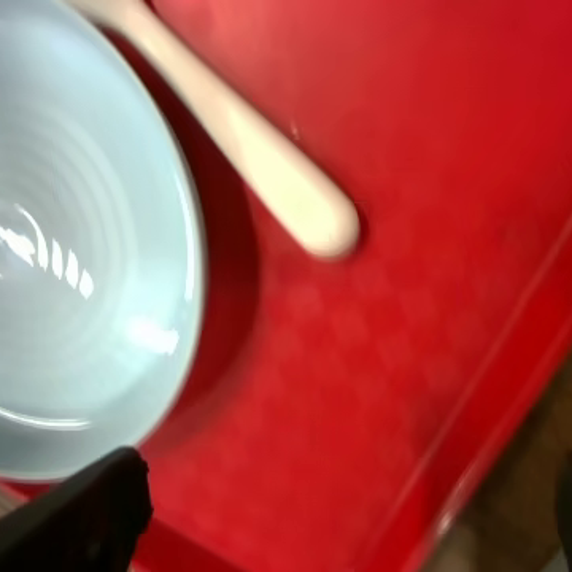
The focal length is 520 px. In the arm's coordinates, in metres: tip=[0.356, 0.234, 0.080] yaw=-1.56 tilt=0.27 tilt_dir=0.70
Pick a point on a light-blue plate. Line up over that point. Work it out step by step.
Light-blue plate: at (3, 239)
Where the gripper would land: (393, 332)
Error right in the picture: about -0.156 m
Error up in the picture: about 0.028 m
Picture right, in the arm's axes = (cos(yaw), sin(yaw)) = (cos(-1.56), sin(-1.56)) = (0.011, -1.000)
Picture up, in the arm's axes = (-sin(yaw), cos(yaw)) = (1.000, 0.011)
Move = error right * picture right + error up * picture up = -0.156 * (0.011, -1.000) + 0.028 * (1.000, 0.011) = (0.026, 0.156) m
Target = tip + move = (0.356, 0.234) + (0.026, 0.156) = (0.382, 0.390) m
Length of the move = sqrt(0.026^2 + 0.156^2) = 0.158 m
Already lined up (within 0.02 m)? 0.158 >= 0.02, so no
